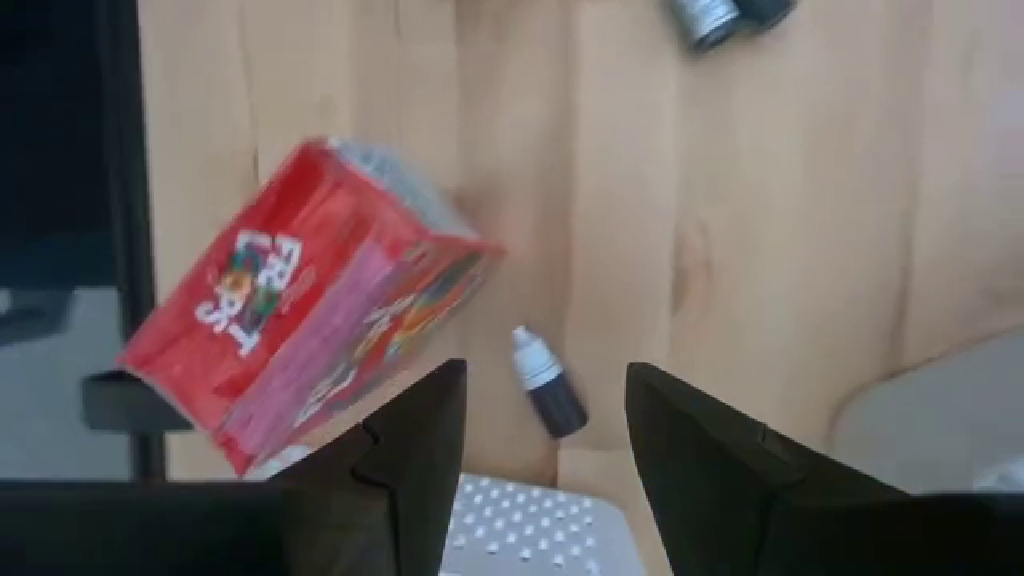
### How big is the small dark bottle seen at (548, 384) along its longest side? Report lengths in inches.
~2.0 in

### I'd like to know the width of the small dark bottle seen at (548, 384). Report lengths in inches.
~0.7 in

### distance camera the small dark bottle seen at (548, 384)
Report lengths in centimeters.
~21.3 cm

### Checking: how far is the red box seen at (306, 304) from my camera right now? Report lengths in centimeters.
~11.4 cm

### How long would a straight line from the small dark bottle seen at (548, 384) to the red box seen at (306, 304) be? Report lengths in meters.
~0.121 m

